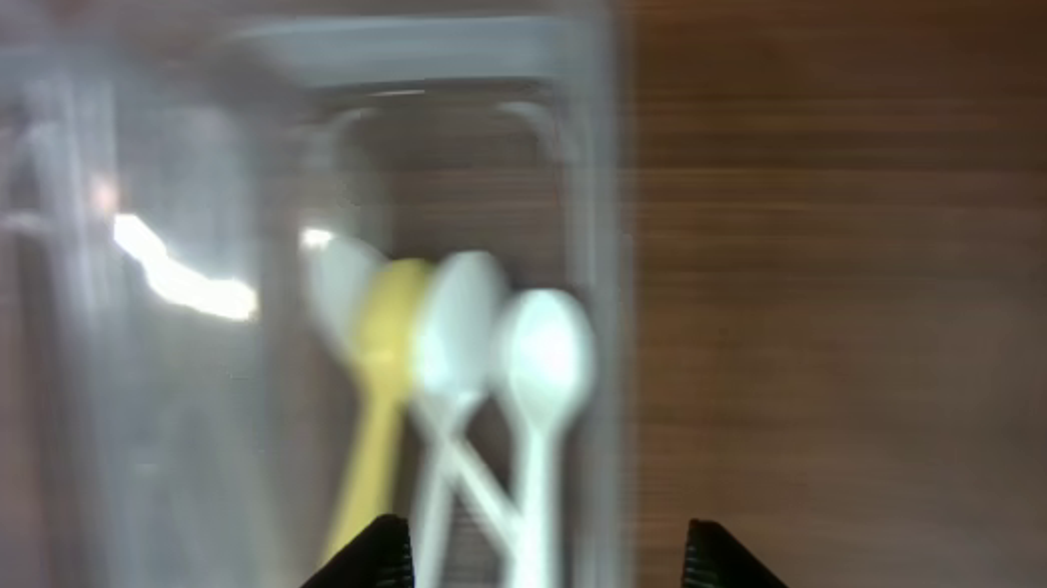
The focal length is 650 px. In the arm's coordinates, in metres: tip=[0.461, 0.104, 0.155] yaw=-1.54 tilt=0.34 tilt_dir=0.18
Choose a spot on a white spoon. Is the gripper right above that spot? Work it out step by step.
White spoon: pixel (545, 333)
Going straight down, the gripper lands at: (570, 362)
Gap right in the picture ≈ -0.010 m
Gap up in the picture ≈ 0.011 m
Picture right, in the arm's axes = (cos(yaw), sin(yaw)) = (cos(-1.54), sin(-1.54)) = (0.031, -1.000)
Picture up, in the arm's axes = (-sin(yaw), cos(yaw)) = (1.000, 0.031)
Move = gap right × picture right + gap up × picture up = -0.010 × (0.031, -1.000) + 0.011 × (1.000, 0.031) = (0.011, 0.010) m
Goal = tip + move = (0.461, 0.104) + (0.011, 0.010) = (0.472, 0.114) m
Length of the move = √(0.011² + 0.010²) = 0.015 m
Lined up (within 0.02 m)? 0.015 < 0.02, so yes
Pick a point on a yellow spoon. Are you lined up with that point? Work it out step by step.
Yellow spoon: pixel (381, 361)
Going straight down, the gripper lands at: (570, 362)
Gap right in the picture ≈ -0.075 m
Gap up in the picture ≈ -0.002 m
Picture right, in the arm's axes = (cos(yaw), sin(yaw)) = (cos(-1.54), sin(-1.54)) = (0.031, -1.000)
Picture up, in the arm's axes = (-sin(yaw), cos(yaw)) = (1.000, 0.031)
Move = gap right × picture right + gap up × picture up = -0.075 × (0.031, -1.000) + (-0.002) × (1.000, 0.031) = (-0.004, 0.075) m
Goal = tip + move = (0.461, 0.104) + (-0.004, 0.075) = (0.457, 0.179) m
Length of the move = √((-0.004)² + 0.075²) = 0.075 m
Lined up (within 0.02 m)? 0.075 ≥ 0.02, so no
